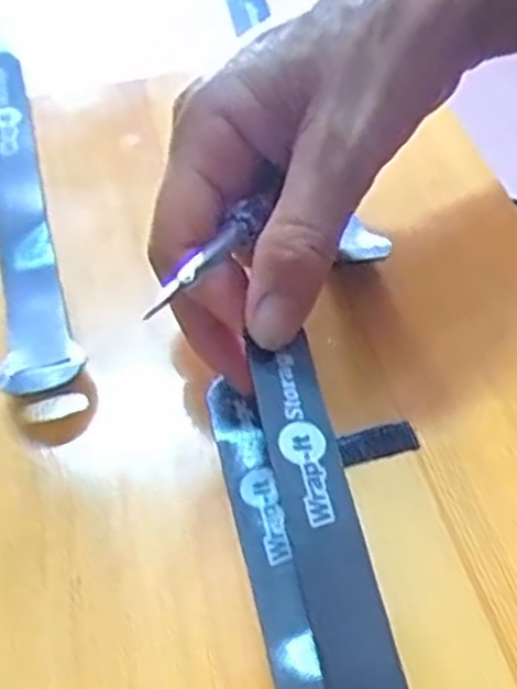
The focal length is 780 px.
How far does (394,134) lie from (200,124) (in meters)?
0.05

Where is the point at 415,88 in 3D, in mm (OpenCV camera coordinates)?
(43, -70, 219)

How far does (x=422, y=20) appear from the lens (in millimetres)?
210

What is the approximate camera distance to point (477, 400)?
0.25 m

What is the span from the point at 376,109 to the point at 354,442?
0.310ft

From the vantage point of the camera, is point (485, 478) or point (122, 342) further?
point (122, 342)

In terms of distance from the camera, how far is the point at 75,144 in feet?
1.04

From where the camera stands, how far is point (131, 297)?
0.33m

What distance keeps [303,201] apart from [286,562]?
9.8 cm

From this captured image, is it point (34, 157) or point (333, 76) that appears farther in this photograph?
point (34, 157)

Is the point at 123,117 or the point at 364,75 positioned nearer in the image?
the point at 364,75

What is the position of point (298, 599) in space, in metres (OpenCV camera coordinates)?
(0.011, 0.068, 0.205)

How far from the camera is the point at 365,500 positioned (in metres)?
0.23

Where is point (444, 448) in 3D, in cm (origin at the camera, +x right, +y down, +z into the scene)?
(5.7, 3.2, 23.5)

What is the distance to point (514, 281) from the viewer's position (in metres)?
0.37

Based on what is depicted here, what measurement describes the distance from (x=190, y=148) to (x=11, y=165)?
0.13 meters

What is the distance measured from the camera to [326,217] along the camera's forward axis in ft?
0.70

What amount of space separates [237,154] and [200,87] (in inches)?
0.78

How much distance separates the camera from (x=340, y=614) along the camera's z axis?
0.660 feet

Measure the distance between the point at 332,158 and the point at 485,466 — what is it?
0.329 feet

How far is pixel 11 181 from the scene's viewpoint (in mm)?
314
